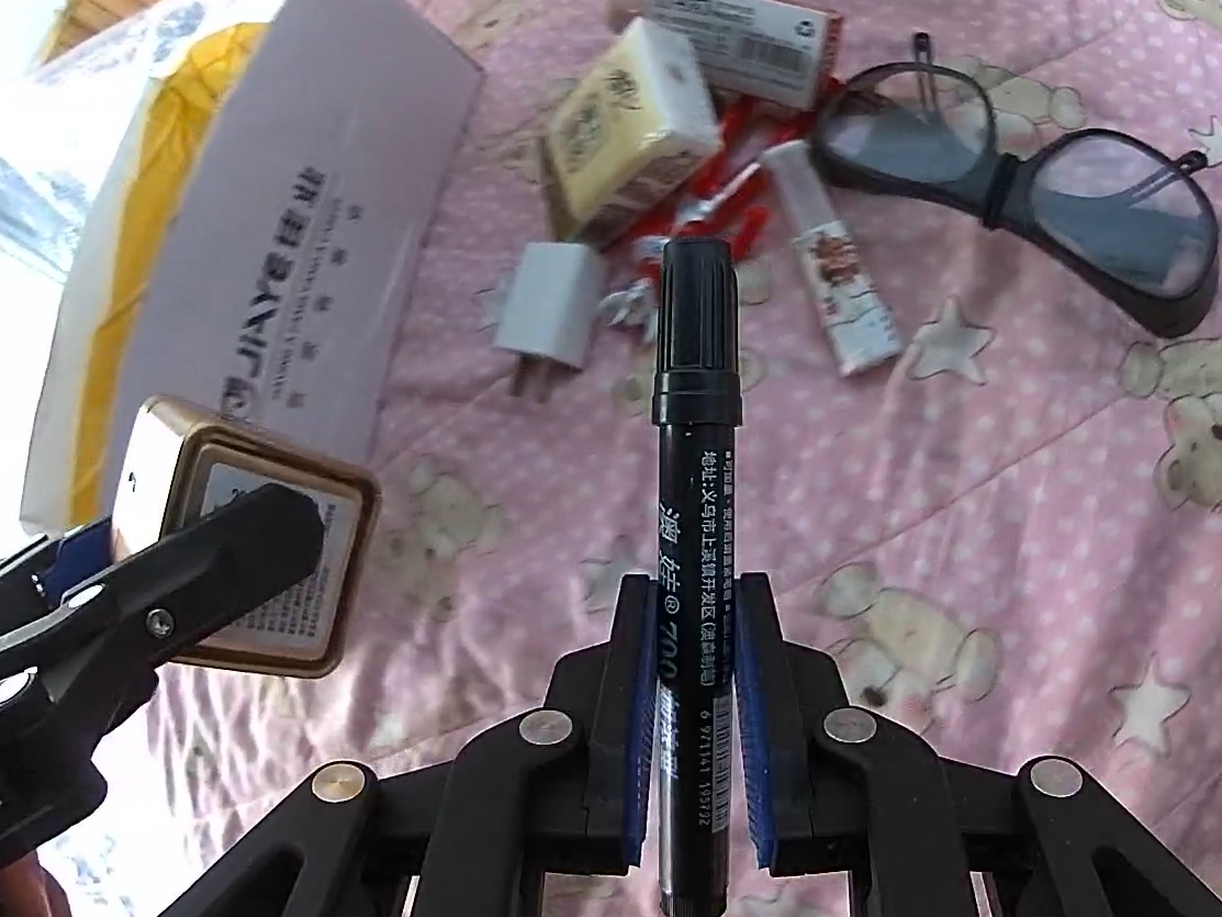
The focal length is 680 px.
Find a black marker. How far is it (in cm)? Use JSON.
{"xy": [692, 483], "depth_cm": 11.5}
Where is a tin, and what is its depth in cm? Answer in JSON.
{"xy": [296, 619], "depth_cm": 11.7}
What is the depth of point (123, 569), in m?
0.082
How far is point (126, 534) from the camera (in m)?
0.109
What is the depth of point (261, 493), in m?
0.106
